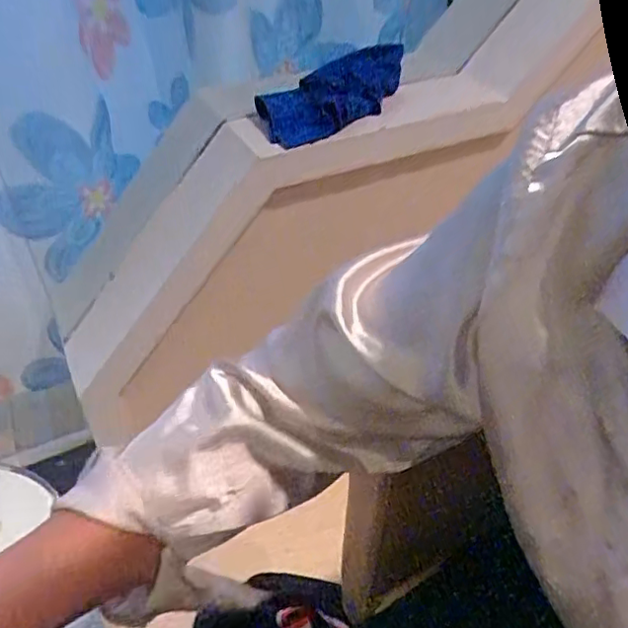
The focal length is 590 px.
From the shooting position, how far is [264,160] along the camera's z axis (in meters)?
0.72

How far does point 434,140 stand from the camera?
790 mm

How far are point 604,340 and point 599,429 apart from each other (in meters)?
0.04

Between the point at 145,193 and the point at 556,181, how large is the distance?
86.6cm

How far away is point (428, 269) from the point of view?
308 mm

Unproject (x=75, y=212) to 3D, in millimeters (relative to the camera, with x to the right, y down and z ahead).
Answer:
(-372, -158, 925)

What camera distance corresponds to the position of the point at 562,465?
259mm

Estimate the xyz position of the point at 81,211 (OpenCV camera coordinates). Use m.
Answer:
(-0.364, -0.160, 0.928)

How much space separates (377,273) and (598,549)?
17.4 centimetres

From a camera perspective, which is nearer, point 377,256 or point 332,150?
point 377,256

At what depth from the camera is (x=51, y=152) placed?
80.2 cm

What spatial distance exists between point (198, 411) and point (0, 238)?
0.70 meters

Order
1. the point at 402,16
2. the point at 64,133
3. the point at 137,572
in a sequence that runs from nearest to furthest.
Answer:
1. the point at 137,572
2. the point at 64,133
3. the point at 402,16

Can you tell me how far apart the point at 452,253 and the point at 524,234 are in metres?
0.05

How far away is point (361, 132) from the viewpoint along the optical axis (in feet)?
2.45

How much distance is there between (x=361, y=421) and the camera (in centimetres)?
33.4

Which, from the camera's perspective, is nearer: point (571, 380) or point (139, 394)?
point (571, 380)

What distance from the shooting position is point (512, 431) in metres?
0.27

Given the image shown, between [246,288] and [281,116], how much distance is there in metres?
0.27

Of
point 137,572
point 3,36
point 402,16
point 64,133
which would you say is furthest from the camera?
point 402,16

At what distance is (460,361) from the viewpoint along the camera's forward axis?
0.29 m

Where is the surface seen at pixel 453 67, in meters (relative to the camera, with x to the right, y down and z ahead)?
(0.197, -0.348, 0.837)

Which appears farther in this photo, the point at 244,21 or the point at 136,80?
the point at 244,21
